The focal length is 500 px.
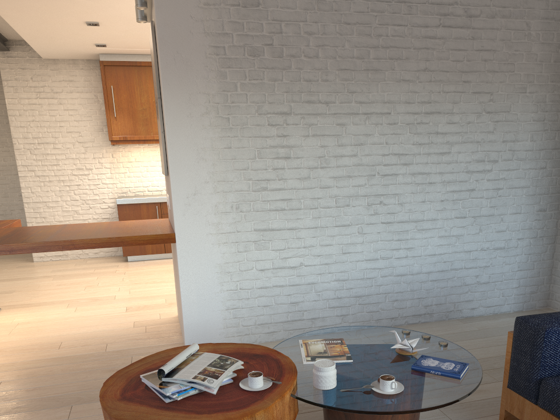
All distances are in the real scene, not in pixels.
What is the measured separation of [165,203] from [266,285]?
393 cm

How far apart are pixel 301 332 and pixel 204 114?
1784mm

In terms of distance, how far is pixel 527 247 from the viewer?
4385 millimetres

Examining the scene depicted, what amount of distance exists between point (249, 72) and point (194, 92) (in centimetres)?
41

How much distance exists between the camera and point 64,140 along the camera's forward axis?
752cm

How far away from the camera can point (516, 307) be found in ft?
14.5

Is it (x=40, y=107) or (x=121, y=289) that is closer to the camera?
(x=121, y=289)

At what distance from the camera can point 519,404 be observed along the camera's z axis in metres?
2.35

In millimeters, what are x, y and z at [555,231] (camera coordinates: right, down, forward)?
(2450, 195, 4443)

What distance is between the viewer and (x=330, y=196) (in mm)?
3875

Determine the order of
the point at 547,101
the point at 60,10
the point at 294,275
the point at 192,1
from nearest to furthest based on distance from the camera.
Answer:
the point at 192,1
the point at 294,275
the point at 547,101
the point at 60,10

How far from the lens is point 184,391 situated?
1994 millimetres

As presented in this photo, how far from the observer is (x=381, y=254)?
13.2ft

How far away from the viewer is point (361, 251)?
3985 mm

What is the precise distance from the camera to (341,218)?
3915 millimetres

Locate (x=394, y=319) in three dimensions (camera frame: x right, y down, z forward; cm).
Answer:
(97, 92, 412)

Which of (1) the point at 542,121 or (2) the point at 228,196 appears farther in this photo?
(1) the point at 542,121

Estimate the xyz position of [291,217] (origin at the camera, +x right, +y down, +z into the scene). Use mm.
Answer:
(91, 62, 3814)

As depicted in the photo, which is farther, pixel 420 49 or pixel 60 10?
pixel 60 10

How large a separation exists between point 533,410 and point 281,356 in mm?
1250

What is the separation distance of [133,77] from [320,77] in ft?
14.1

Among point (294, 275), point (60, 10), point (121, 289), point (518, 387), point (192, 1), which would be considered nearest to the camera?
point (518, 387)

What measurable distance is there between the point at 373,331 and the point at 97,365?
79.8 inches
